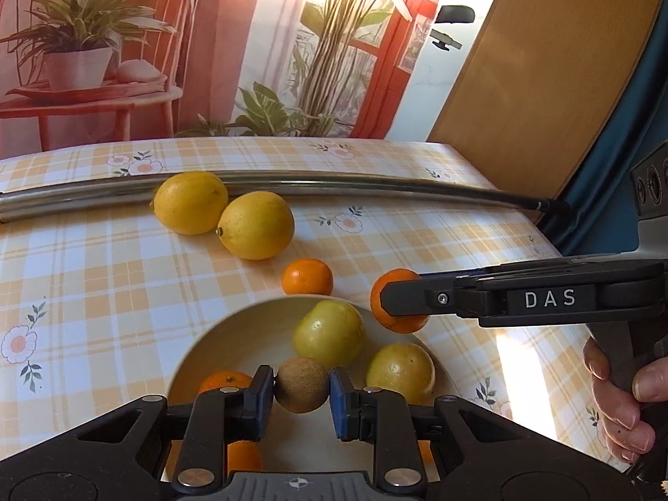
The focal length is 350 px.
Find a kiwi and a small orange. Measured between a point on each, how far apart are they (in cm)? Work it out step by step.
Kiwi: at (300, 384), depth ≈ 13.7 cm
Small orange: at (308, 276), depth ≈ 25.8 cm
Difference in the image plane ≈ 4.8 cm
Depth difference = 25.8 − 13.7 = 12.1 cm
Straight-line distance = √(difference in the image plane² + depth difference²) = √(4.8² + 12.1²) = 13.0 cm
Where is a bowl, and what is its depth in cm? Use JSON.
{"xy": [230, 334], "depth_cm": 21.9}
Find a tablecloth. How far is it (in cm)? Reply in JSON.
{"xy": [71, 278], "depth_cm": 23.4}
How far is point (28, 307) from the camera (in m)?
0.21
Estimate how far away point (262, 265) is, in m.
0.29
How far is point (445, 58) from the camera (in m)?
0.81
